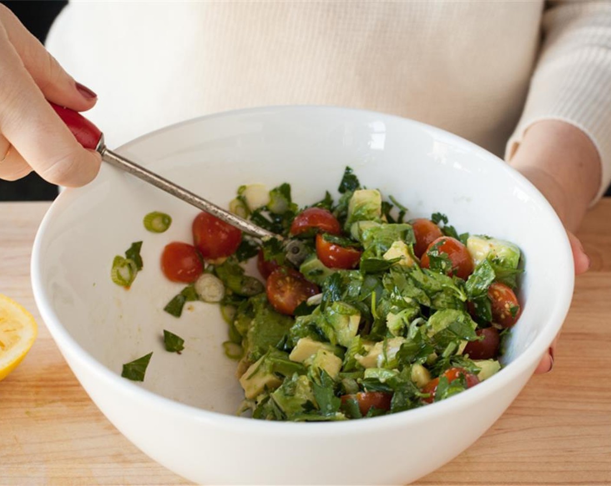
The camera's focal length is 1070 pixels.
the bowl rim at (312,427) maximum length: 9 inches
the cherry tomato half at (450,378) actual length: 1 inch
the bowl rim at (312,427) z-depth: 17 inches
